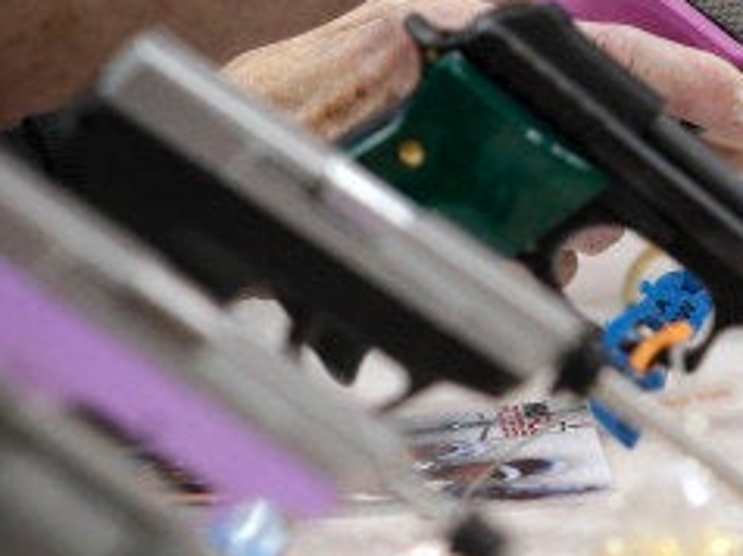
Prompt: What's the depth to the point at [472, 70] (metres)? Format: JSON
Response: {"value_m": 1.171}

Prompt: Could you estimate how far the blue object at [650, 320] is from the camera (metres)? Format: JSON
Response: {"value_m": 1.262}

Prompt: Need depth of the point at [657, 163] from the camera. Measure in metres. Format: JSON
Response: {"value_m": 1.187}

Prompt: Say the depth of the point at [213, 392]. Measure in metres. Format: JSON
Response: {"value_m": 0.956}

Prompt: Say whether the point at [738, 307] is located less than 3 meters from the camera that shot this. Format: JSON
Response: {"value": true}

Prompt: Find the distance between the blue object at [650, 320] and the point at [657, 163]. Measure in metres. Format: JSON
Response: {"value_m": 0.085}

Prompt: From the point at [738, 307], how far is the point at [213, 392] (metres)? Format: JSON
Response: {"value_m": 0.278}

